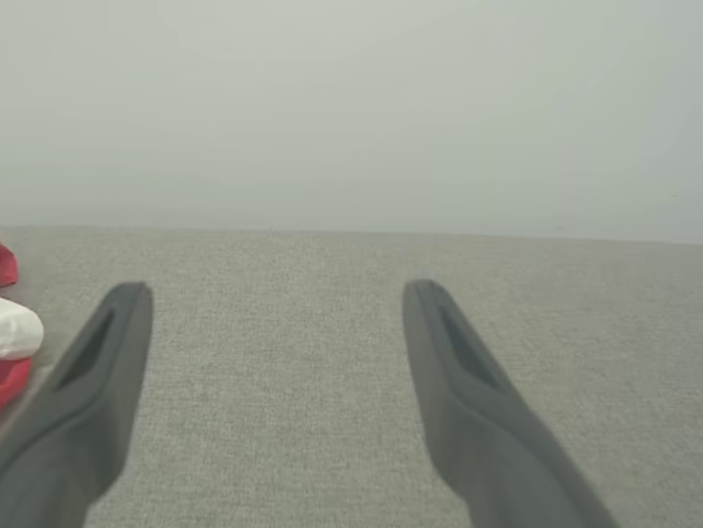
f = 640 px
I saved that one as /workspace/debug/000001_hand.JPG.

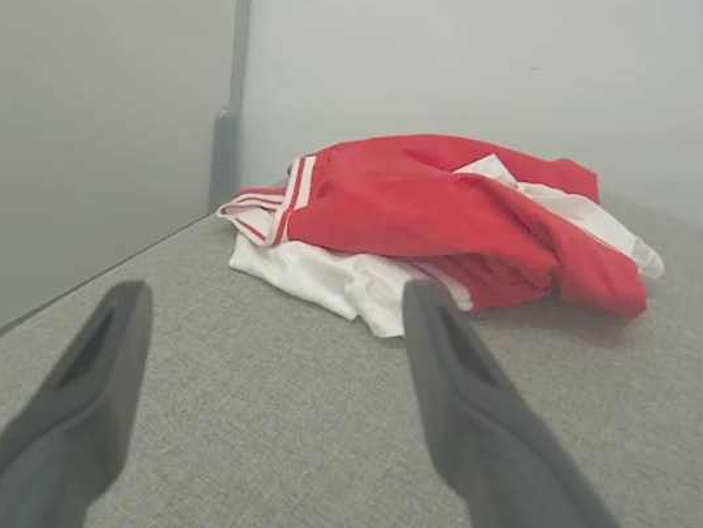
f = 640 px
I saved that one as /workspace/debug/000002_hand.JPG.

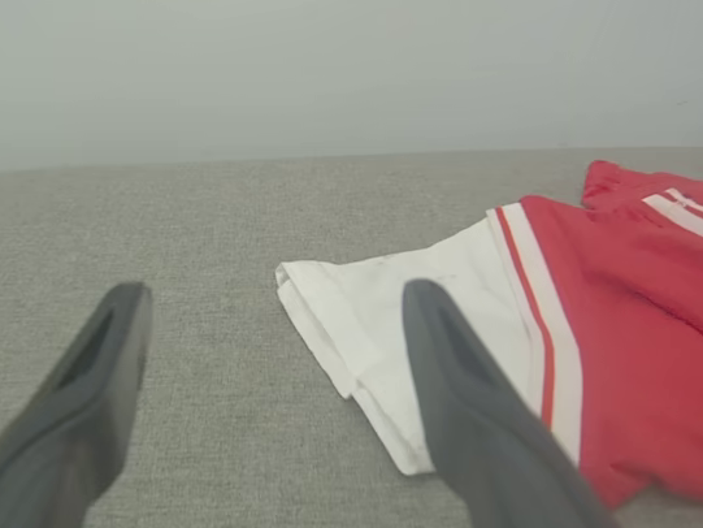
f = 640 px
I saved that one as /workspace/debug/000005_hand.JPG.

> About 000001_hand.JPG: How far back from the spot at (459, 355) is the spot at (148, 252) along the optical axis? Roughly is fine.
35 cm
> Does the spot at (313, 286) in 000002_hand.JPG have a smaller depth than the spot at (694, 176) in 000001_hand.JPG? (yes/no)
Yes
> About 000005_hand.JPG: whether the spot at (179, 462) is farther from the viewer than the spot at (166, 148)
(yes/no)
No
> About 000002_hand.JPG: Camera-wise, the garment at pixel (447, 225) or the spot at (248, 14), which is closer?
The garment at pixel (447, 225)
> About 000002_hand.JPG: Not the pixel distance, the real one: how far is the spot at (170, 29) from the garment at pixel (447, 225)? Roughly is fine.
57 cm
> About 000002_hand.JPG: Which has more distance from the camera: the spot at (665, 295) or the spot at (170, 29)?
The spot at (170, 29)
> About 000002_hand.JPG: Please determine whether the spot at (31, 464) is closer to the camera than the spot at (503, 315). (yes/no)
Yes
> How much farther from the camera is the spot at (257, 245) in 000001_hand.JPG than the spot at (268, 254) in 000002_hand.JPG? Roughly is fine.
9 cm
